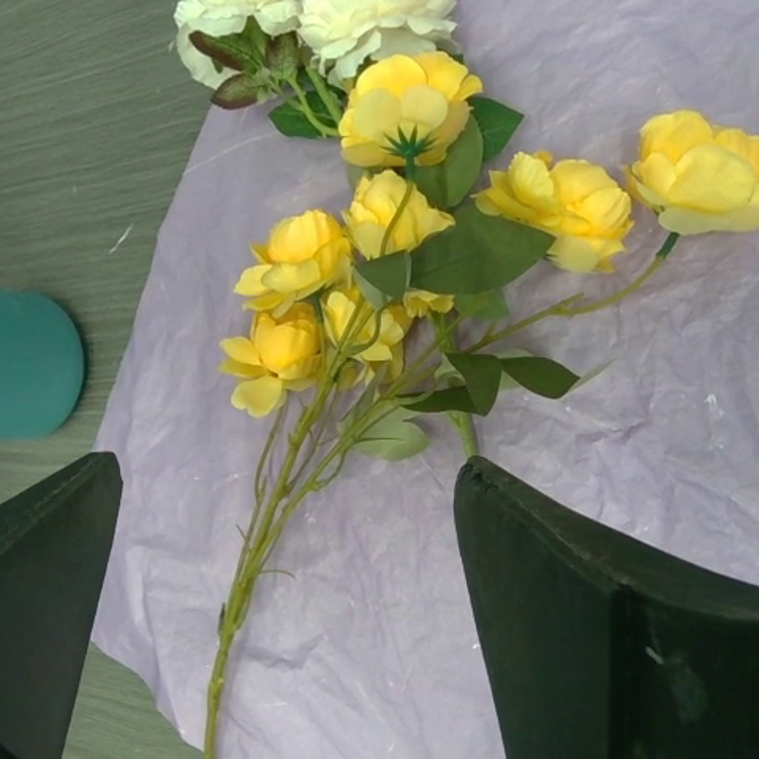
Operator: Looking at this photo, which direction (right or left) should the gripper shift to line up with the lilac paper located at (758, 443)?
Robot: right
Operator: moving the gripper 4 centimeters forward: do the fingertips end up past the lilac paper located at (758, 443)? (yes/no)
Robot: no
